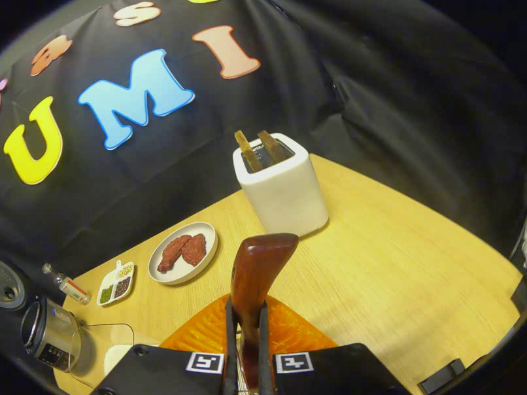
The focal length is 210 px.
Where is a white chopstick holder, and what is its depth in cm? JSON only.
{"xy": [282, 187], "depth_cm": 30.8}
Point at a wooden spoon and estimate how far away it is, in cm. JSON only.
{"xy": [256, 282], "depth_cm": 10.2}
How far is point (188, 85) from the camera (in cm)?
59.1
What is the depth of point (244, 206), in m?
0.580
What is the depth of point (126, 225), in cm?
73.2
